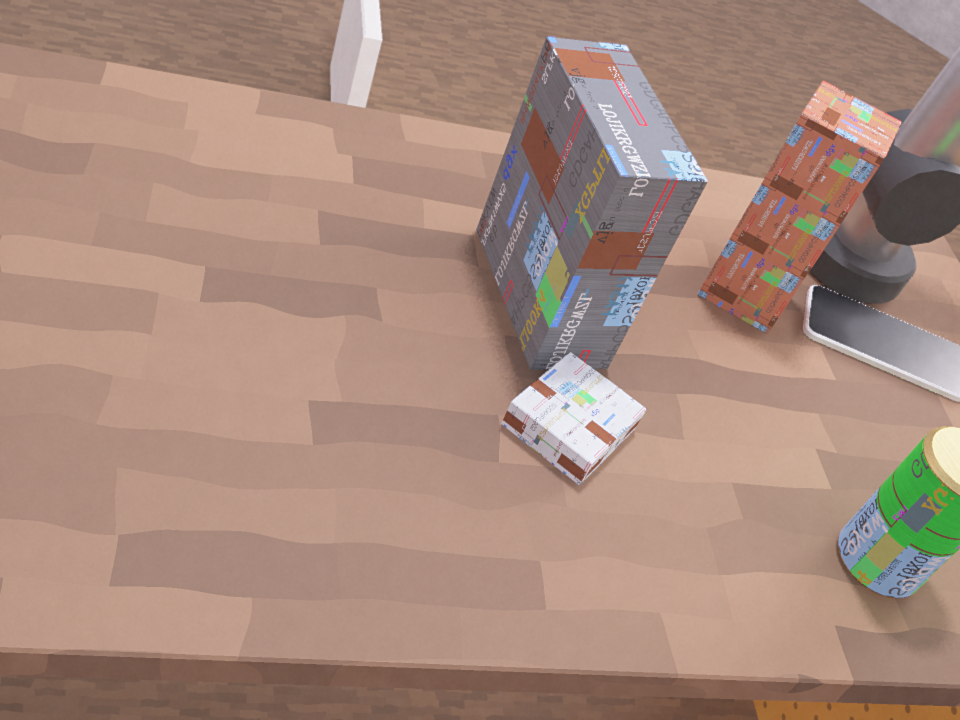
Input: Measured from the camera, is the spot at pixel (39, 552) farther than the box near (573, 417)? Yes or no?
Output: No.
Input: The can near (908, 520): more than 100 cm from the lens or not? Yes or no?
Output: No.
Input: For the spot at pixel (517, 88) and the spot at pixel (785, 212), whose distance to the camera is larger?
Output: The spot at pixel (517, 88).
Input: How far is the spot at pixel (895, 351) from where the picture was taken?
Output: 98.8 cm.
